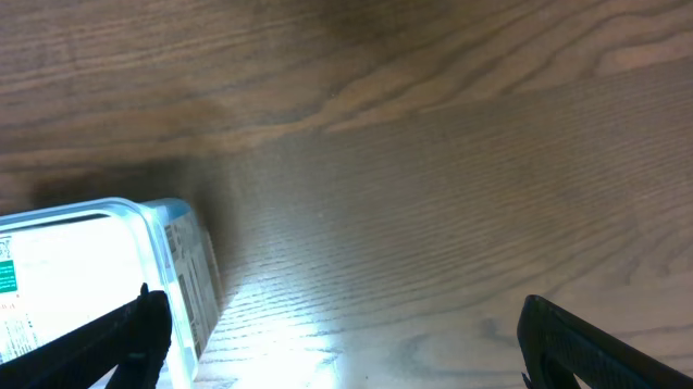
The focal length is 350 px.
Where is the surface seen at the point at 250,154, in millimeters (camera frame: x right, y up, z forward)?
(-74, 31, 272)

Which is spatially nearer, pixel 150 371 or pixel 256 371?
pixel 150 371

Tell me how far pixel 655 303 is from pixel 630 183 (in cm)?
11.0

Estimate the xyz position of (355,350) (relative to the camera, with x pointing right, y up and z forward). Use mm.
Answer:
(7, -130, 294)

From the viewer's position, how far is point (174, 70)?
26.1cm

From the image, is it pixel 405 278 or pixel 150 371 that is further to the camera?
pixel 405 278

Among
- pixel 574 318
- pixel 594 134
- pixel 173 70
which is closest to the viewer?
pixel 574 318

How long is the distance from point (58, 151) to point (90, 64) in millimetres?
70

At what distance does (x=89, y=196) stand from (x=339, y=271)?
20.2 cm

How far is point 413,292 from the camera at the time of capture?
29.2 cm

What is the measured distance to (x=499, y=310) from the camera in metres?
0.30

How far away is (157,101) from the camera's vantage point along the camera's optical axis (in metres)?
0.26

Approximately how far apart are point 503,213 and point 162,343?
266mm

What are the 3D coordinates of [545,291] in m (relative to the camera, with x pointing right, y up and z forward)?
(0.169, -0.083, 0.299)

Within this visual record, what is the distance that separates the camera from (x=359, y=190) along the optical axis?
0.28 meters

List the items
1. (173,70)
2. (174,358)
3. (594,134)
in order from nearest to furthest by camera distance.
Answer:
(174,358) < (173,70) < (594,134)

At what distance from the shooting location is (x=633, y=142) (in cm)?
29.0

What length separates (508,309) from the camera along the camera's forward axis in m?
0.30

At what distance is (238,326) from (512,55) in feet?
1.01

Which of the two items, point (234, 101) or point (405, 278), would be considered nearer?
point (234, 101)

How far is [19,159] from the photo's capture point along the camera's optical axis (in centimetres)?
26.1

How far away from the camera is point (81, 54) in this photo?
0.841 ft

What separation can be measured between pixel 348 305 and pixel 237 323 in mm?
91
